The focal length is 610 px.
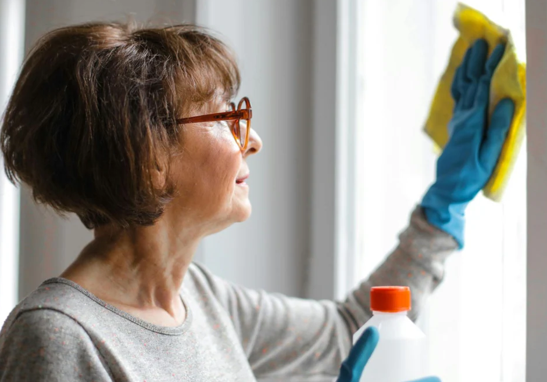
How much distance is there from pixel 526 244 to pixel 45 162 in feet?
2.05

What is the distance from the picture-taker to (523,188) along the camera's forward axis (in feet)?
2.93

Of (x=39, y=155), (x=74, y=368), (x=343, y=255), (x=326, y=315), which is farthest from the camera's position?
(x=343, y=255)

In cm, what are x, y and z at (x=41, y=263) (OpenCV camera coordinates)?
(-60, 19, 156)

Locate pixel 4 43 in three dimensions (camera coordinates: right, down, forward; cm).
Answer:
(-85, -47, 191)

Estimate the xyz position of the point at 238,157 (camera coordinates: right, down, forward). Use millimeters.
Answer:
(-49, -47, 838)

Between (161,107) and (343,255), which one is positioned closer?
(161,107)

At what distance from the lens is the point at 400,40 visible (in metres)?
1.13

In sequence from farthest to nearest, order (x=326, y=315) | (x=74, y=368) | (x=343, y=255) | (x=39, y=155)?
(x=343, y=255)
(x=326, y=315)
(x=39, y=155)
(x=74, y=368)

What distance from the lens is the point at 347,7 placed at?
3.97 feet

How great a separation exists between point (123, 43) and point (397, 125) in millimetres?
550

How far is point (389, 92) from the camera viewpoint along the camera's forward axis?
116 cm

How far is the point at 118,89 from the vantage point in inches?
29.9

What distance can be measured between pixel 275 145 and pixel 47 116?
569mm

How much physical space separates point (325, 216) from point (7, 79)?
124cm

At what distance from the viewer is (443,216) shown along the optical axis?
90cm

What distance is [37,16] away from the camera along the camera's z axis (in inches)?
61.4

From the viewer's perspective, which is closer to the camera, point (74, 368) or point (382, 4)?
point (74, 368)

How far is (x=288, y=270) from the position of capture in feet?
4.17

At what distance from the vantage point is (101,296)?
79 centimetres

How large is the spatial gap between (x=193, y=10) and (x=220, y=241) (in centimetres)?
48

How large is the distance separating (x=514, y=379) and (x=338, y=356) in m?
0.27
